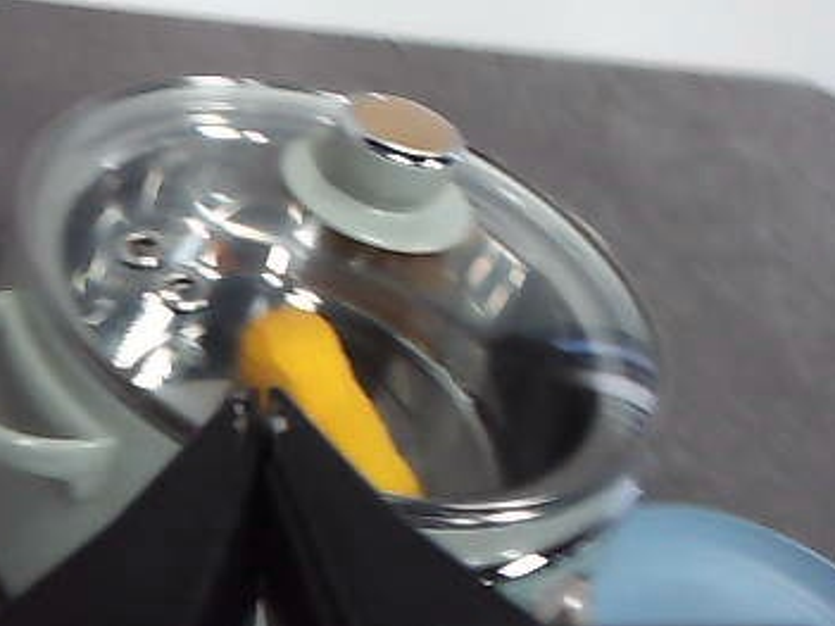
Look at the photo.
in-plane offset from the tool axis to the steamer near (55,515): 6.2 centimetres to the left, then 13.5 centimetres down
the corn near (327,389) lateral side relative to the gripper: right
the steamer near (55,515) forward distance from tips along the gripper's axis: 16.5 centimetres
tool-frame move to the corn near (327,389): 2.6 centimetres to the right, then 13.3 centimetres down, then 23.8 centimetres forward
